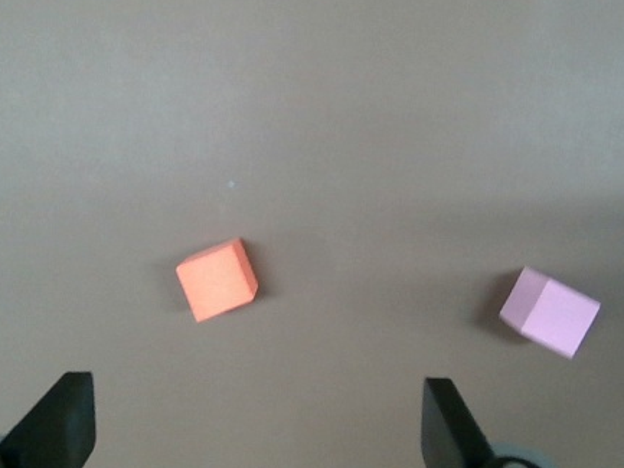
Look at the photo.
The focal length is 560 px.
Is the orange cube within a radius of 30 in around the gripper fingertips? True or false? -> True
